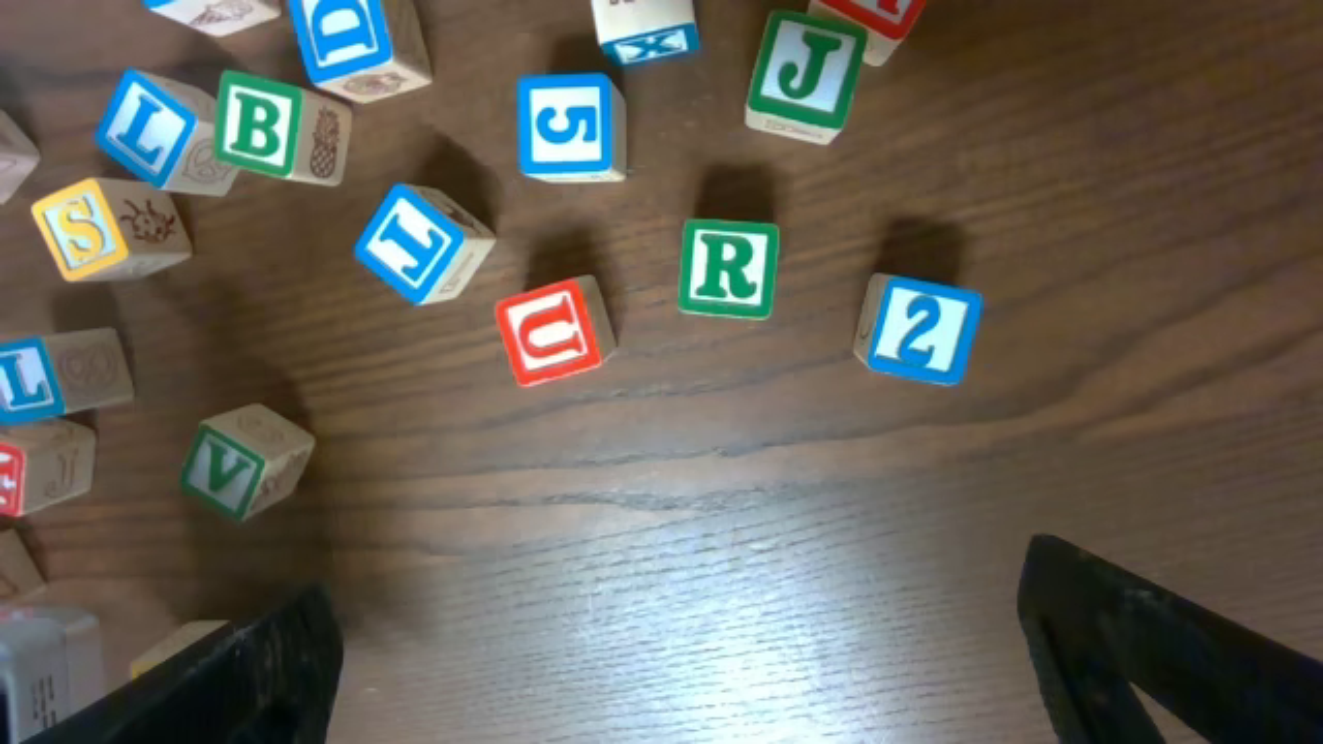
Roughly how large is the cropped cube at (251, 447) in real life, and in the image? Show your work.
Physical size ≈ 4.0 cm
Opposite edges: (221, 509), (270, 411)
Size in the image = √((270 - 221)² + (509 - 411)²) = 110 px
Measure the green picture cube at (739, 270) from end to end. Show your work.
Physical size ≈ 3.0 cm
Opposite edges: (680, 265), (775, 273)
Size in the image = √((775 - 680)² + (273 - 265)²) = 95 px
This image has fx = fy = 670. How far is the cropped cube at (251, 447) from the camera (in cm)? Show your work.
Depth = focal length · physical size / size in the image = 670 · 4.0 / 110 = 24.4 cm
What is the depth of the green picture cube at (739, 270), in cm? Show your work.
Depth = focal length · physical size / size in the image = 670 · 3.0 / 95 = 21.2 cm
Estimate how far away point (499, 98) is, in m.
0.241
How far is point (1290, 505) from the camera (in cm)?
23.2
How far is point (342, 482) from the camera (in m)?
0.276
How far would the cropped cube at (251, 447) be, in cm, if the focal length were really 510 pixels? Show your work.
Depth = focal length · physical size / size in the image = 510 · 4.0 / 110 = 18.5 cm
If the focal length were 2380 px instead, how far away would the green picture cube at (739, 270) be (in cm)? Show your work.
Depth = focal length · physical size / size in the image = 2380 · 3.0 / 95 = 75.2 cm
